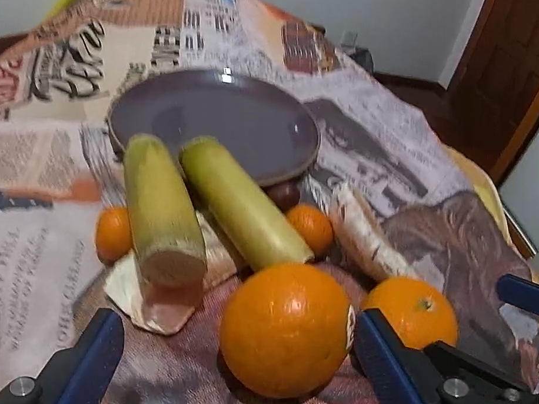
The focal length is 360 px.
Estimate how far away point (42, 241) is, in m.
0.21
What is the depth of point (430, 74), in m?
2.06
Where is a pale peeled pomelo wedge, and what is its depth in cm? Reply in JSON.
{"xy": [363, 234], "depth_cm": 21.5}
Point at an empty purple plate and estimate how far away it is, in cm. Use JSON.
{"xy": [228, 116], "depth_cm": 35.3}
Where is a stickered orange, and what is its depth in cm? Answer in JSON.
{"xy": [285, 329], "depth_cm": 14.2}
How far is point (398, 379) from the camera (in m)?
0.08
